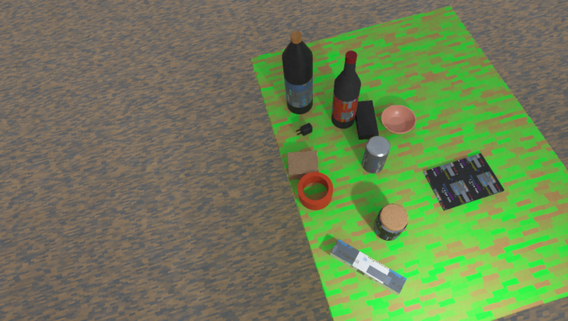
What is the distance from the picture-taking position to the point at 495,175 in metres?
1.093

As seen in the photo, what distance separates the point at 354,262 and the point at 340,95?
0.462 meters

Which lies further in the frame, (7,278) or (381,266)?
(7,278)

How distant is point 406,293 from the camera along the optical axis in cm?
96.5

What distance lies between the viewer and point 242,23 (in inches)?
96.65

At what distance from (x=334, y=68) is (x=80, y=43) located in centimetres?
199.0

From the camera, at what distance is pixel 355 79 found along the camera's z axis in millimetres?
1015

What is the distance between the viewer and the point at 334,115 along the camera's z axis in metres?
1.162

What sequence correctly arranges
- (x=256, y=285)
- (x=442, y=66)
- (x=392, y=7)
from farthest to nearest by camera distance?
(x=392, y=7) → (x=256, y=285) → (x=442, y=66)

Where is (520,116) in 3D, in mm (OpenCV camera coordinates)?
(756, -142, 1178)

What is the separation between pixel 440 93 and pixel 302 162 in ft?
1.768

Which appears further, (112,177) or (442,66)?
(112,177)

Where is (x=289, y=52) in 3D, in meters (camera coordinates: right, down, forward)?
(0.016, -0.298, 1.016)

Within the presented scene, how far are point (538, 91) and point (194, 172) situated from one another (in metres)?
1.948

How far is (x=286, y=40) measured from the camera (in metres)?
2.357

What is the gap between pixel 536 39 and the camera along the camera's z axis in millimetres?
2217

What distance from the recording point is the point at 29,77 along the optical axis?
237.1 cm
